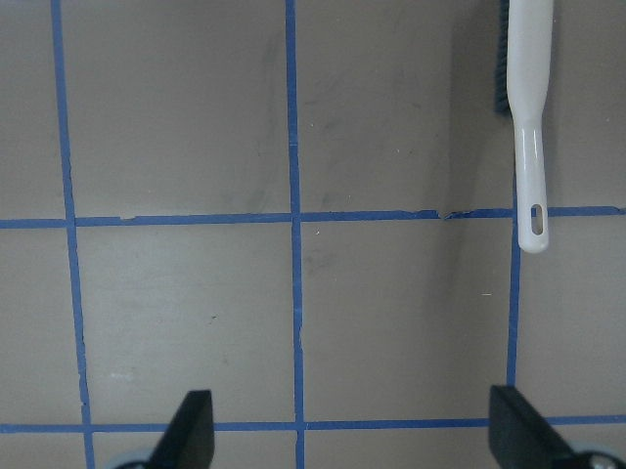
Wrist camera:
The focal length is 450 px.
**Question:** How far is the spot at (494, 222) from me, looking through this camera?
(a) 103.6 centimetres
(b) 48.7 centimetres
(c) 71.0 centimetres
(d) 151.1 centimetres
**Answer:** b

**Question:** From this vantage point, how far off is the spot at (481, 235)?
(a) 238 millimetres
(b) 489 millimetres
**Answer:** b

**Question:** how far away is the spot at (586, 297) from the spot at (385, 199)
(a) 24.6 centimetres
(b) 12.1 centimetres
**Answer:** a

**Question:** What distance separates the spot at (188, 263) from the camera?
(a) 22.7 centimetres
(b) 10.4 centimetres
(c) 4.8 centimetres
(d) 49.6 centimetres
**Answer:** d

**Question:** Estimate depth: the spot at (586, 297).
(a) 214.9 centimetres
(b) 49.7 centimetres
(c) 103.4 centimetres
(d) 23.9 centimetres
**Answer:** b

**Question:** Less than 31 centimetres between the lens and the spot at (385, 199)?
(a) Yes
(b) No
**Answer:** b

